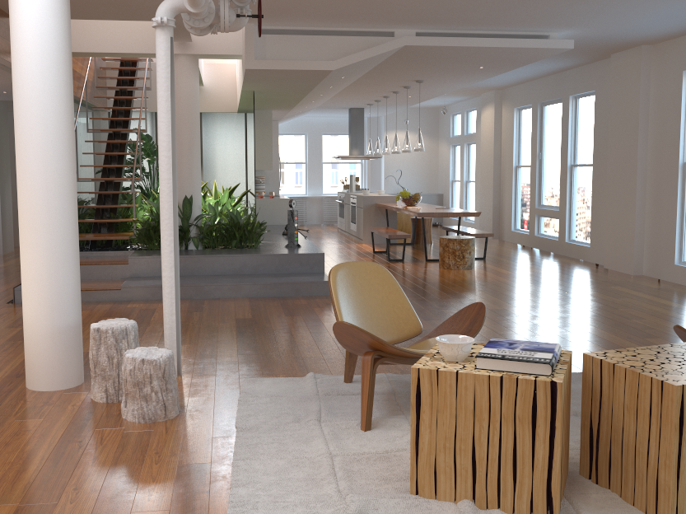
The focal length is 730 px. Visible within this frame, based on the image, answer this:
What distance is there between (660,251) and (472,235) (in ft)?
8.30

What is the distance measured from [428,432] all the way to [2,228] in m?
10.1

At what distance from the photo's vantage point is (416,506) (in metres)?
2.76

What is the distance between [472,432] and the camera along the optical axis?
8.95 feet

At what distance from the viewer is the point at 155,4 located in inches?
247

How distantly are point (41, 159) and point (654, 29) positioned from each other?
6.31 meters

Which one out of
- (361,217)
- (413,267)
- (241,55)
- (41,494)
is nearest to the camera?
(41,494)

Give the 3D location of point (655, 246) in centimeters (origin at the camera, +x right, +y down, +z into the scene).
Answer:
(365, -12, 861)

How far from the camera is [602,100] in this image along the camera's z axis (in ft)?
31.9

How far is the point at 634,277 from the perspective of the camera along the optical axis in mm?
8717

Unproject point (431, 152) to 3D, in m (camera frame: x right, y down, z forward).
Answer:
(2.06, -2.44, 17.13)

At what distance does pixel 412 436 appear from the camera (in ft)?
9.24

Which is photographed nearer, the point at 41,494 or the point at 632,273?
the point at 41,494

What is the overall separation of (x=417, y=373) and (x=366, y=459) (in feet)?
2.09

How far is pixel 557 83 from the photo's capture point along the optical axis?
11.0 m

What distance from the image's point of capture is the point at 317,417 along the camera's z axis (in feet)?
12.1

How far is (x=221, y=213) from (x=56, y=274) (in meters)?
4.63

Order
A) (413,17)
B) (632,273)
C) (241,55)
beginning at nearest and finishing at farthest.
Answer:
(413,17), (241,55), (632,273)

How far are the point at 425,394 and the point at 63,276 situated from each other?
241 cm

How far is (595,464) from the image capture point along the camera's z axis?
117 inches

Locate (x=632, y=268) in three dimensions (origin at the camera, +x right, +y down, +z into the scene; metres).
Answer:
(3.48, 0.14, 8.89)

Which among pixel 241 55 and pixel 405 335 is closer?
pixel 405 335
